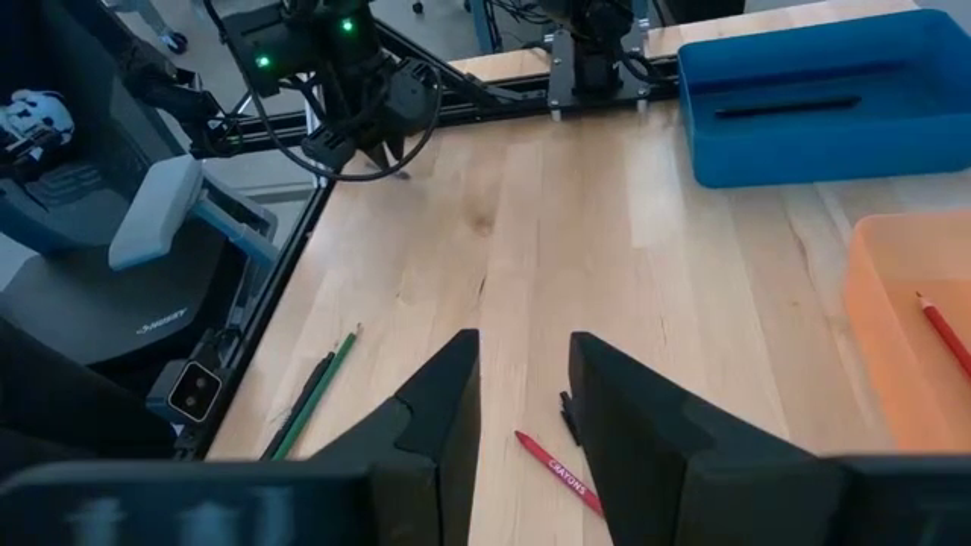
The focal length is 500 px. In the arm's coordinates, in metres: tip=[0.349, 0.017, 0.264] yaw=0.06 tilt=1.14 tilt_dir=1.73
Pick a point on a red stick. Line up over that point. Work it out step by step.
Red stick: at (537, 452)
Spot straight below the gripper: below the picture
Error right in the picture: about -0.033 m
Error up in the picture: about 0.095 m
Picture right, in the arm's axes = (cos(yaw), sin(yaw)) = (cos(0.06), sin(0.06)) = (0.998, 0.060)
Picture up, in the arm's axes = (-sin(yaw), cos(yaw)) = (-0.060, 0.998)
Move = error right * picture right + error up * picture up = -0.033 * (0.998, 0.060) + 0.095 * (-0.060, 0.998) = (-0.039, 0.093) m
Target = tip + move = (0.349, 0.017) + (-0.039, 0.093) = (0.310, 0.110) m
Distance to move = sqrt((-0.039)^2 + 0.093^2) = 0.101 m
Lined up already (within 0.02 m)? 0.101 >= 0.02, so no
